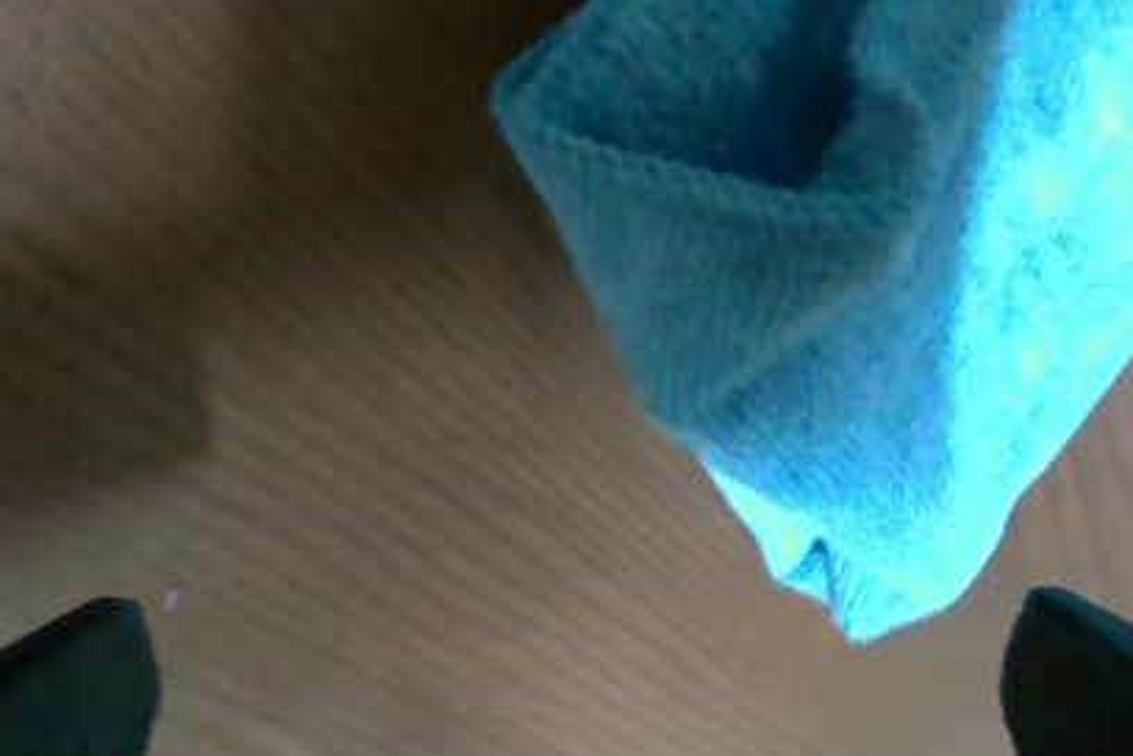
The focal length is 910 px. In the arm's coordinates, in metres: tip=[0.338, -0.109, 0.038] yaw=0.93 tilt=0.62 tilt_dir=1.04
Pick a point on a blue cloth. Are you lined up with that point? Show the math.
Blue cloth: pixel (867, 132)
Going straight down, the gripper lands at: (359, 440)
Error right in the image ≈ 0.046 m
Error up in the image ≈ 0.048 m
Image right, in the arm's axes = (cos(yaw), sin(yaw)) = (cos(0.93), sin(0.93)) = (0.598, 0.802)
Image up, in the arm's axes = (-sin(yaw), cos(yaw)) = (-0.802, 0.598)
Move = error right · image right + error up · image up = 0.046 · (0.598, 0.802) + 0.048 · (-0.802, 0.598) = (-0.011, 0.066) m
Target = tip + move = (0.338, -0.109) + (-0.011, 0.066) = (0.327, -0.043) m
Length of the move = √((-0.011)² + 0.066²) = 0.067 m
Lined up (within 0.02 m)? 0.067 ≥ 0.02, so no
